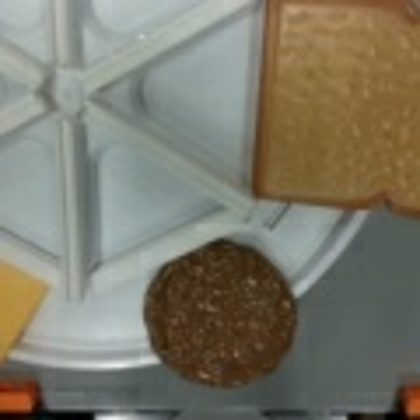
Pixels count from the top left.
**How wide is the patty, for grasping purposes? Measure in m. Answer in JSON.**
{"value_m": 0.072}

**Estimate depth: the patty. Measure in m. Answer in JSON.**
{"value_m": 0.252}

